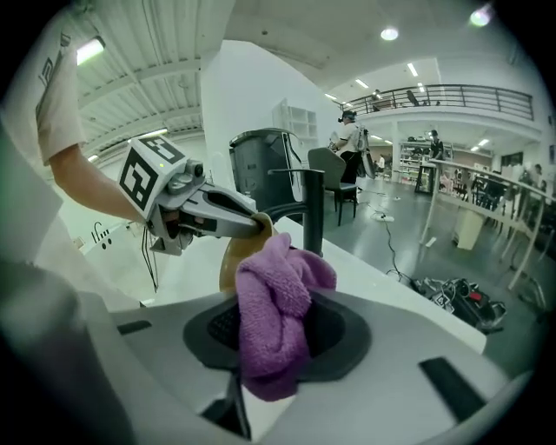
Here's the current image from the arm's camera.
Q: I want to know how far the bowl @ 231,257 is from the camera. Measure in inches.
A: ~7.1 in
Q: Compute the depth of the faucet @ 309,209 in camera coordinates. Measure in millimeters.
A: ~221 mm
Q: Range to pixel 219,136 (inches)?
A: ~49.6 in
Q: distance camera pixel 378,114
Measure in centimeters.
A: ~321.7 cm
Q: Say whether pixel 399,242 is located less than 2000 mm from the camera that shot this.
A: Yes
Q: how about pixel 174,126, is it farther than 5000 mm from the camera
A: No
